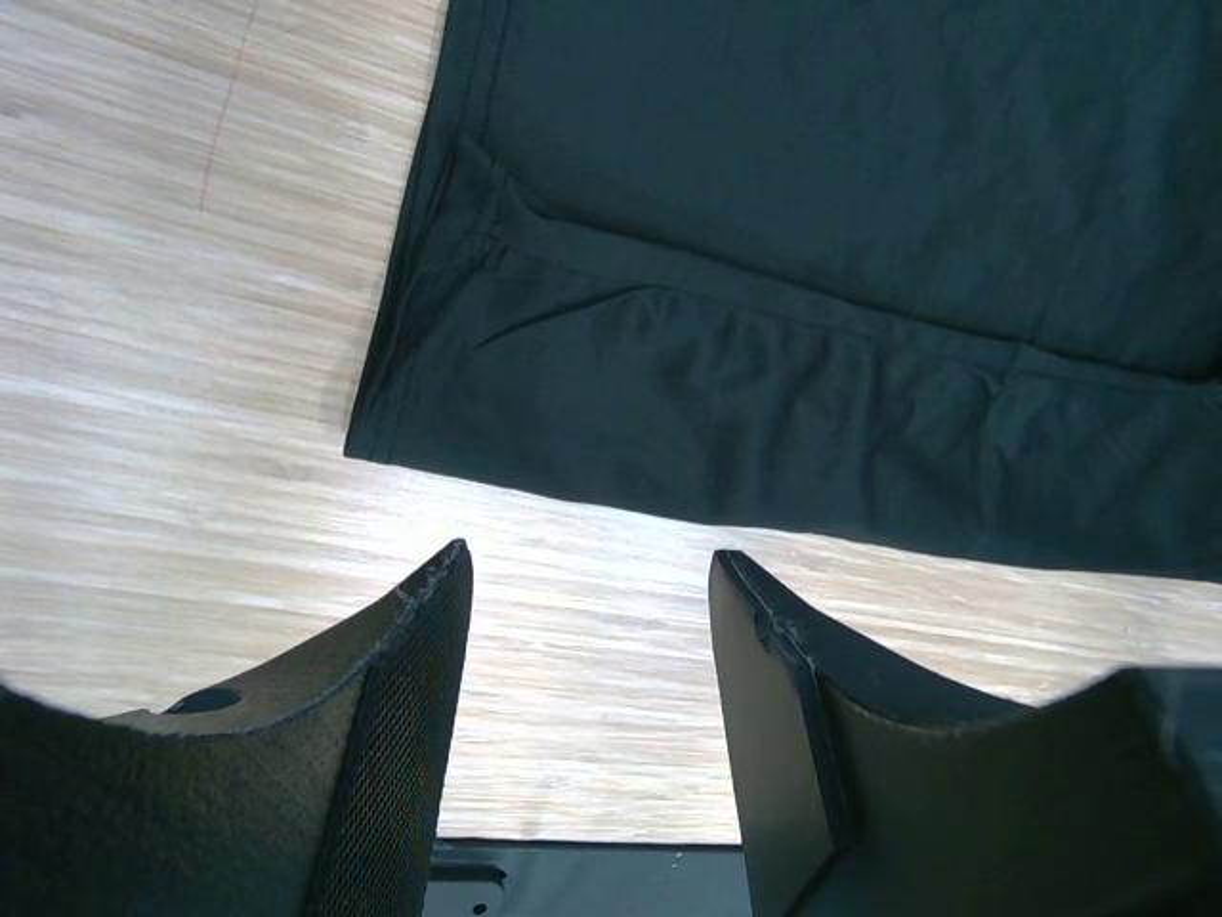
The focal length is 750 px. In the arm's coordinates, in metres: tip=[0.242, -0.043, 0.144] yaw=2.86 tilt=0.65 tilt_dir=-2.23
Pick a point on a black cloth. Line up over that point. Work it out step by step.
Black cloth: pixel (863, 272)
Going straight down, the gripper lands at: (500, 414)
Gap right in the image ~ 0.146 m
Gap up in the image ~ 0.050 m
Image right, in the arm's axes = (cos(yaw), sin(yaw)) = (cos(2.86), sin(2.86)) = (-0.961, 0.278)
Image up, in the arm's axes = (-sin(yaw), cos(yaw)) = (-0.278, -0.961)
Move = gap right * image right + gap up * image up = 0.146 * (-0.961, 0.278) + 0.050 * (-0.278, -0.961) = (-0.154, -0.007) m
Goal = tip + move = (0.242, -0.043) + (-0.154, -0.007) = (0.088, -0.050) m
Length of the move = sqrt((-0.154)**2 + (-0.007)**2) = 0.154 m
Lined up before the move (within 0.02 m)? 0.154 >= 0.02, so no
